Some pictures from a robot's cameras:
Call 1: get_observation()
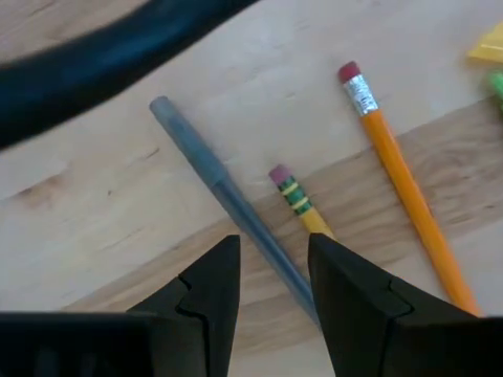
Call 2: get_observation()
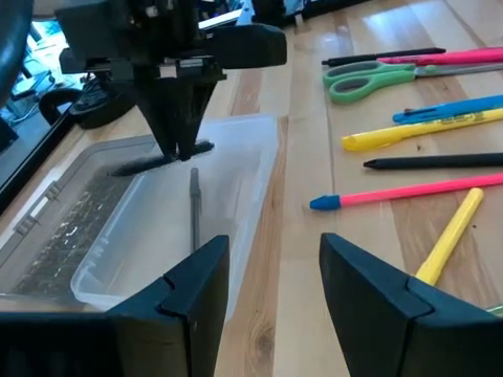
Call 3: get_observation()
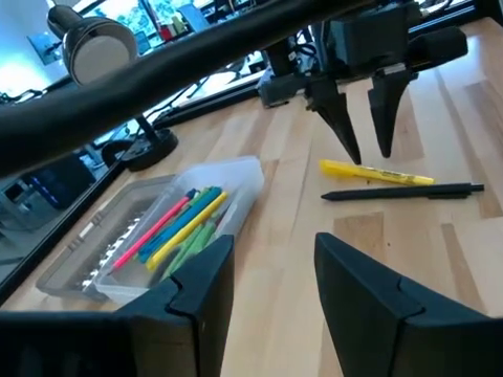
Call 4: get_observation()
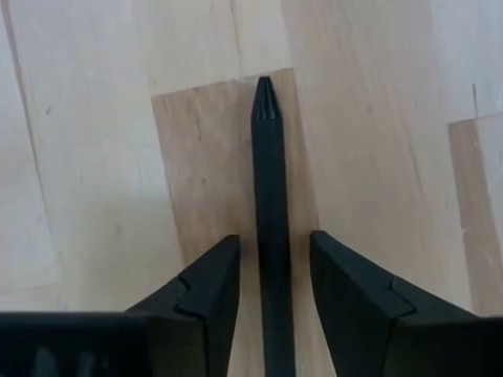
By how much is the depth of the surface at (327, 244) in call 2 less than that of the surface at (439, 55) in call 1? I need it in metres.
0.030 m.
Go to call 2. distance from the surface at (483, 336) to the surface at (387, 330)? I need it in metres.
0.025 m.
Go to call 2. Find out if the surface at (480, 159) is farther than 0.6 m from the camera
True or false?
False.
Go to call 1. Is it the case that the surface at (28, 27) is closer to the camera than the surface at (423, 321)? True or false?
False.
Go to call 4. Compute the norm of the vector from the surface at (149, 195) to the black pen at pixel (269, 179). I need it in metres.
0.035 m.
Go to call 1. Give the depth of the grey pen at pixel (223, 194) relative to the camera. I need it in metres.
0.141 m.
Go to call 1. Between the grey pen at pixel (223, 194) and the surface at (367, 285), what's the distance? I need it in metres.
0.082 m.
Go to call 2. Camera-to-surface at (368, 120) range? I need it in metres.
0.349 m.
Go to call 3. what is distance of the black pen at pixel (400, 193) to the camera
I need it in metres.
0.319 m.
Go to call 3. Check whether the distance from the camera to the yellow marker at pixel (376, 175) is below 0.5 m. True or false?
True.
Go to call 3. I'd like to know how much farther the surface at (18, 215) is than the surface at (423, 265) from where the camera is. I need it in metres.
2.999 m.
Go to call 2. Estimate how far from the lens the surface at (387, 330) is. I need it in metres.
0.065 m.
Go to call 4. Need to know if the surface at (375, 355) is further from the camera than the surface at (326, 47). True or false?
False.
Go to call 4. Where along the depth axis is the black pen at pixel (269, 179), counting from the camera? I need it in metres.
0.089 m.
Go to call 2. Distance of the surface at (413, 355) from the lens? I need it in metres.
0.057 m.
